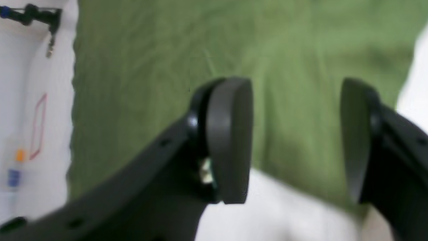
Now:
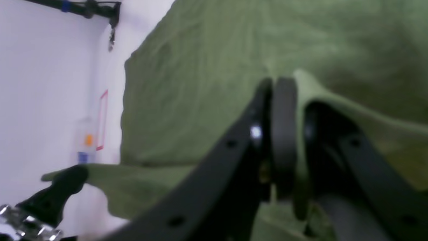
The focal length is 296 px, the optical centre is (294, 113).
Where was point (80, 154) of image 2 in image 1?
[10, 171]
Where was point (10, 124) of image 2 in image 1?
out of view
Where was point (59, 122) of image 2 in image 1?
out of view
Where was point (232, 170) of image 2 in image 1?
on the gripper
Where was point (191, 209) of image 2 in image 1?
on the gripper
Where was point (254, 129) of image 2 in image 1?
on the gripper
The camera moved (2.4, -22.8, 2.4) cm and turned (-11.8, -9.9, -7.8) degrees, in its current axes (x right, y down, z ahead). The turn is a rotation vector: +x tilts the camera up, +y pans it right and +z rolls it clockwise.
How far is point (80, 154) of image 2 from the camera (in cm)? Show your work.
Match in image 1: (10, 171)
Lens distortion: too large to triangulate
Estimated depth ≈ 87.5 cm
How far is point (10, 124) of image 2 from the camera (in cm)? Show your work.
Match in image 1: out of view, so can't triangulate
Estimated depth ≈ 78.9 cm
